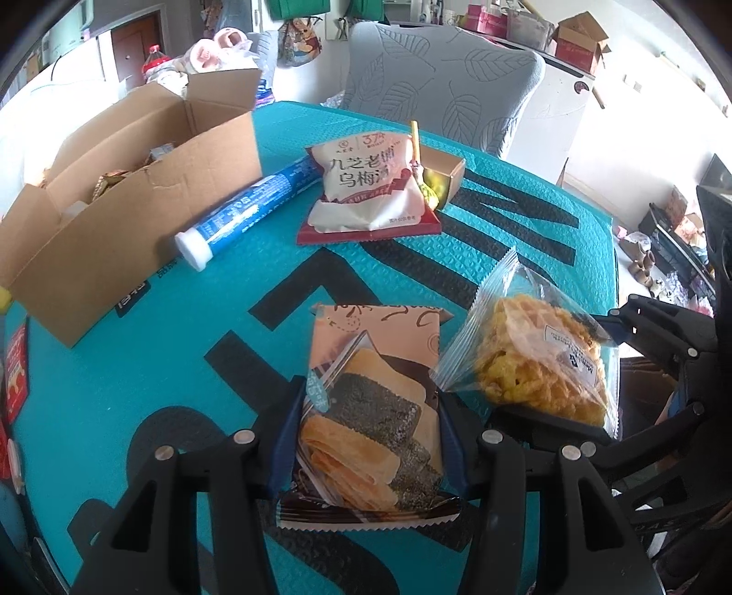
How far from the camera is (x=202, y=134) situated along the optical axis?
0.138 meters

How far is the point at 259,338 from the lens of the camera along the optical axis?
15.3 centimetres

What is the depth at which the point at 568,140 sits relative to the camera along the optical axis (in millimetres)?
974

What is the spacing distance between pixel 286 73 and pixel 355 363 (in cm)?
228.5

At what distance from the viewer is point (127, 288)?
6.45 inches

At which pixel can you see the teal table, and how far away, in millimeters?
[183, 366], 140 millimeters

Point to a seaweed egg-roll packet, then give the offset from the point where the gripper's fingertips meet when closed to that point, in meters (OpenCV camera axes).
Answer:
(371,403), offset (0.003, 0.001, -0.029)

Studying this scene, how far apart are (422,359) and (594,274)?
20.0 cm

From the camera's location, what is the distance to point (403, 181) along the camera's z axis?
6.70 inches

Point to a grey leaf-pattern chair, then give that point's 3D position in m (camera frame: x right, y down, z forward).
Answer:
(439, 83), at (0.151, -0.454, 0.414)

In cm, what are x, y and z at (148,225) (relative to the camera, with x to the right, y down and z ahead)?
(-15.5, -6.0, 15.0)

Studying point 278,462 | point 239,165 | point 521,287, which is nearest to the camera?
point 278,462

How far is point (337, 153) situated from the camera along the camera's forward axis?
0.647 feet

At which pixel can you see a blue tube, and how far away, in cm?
(247,211), 18.6 cm

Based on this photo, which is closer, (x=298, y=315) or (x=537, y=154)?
(x=298, y=315)

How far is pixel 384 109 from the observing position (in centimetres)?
49.9

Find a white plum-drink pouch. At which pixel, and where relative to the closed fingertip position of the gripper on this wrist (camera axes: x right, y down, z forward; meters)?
[366,188], offset (0.002, -0.122, 0.059)

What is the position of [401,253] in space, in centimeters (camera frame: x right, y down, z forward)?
(2.6, -3.9, 19.4)

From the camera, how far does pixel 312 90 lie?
5.643 ft

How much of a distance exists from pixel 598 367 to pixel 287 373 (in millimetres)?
168

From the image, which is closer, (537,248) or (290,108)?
(537,248)

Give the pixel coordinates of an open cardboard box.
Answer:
(128, 206)
